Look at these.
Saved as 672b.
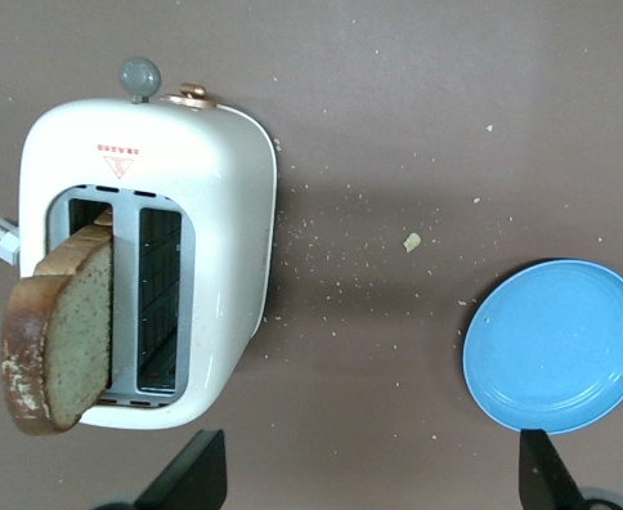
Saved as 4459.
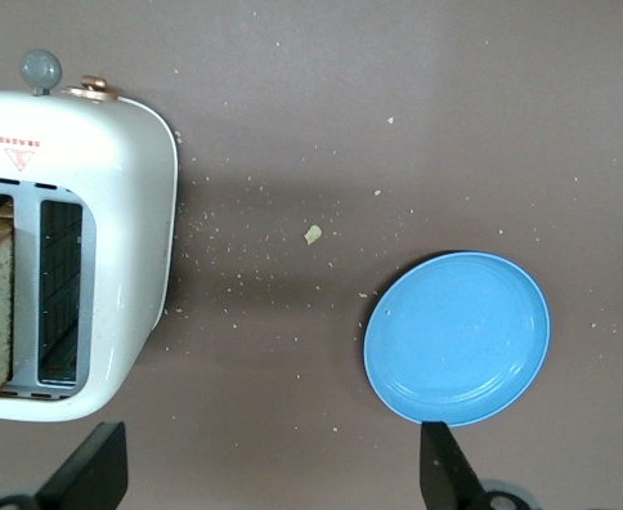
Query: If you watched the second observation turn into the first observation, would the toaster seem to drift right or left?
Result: right
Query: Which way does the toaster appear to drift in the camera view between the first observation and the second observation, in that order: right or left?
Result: left
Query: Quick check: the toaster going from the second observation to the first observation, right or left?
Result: right
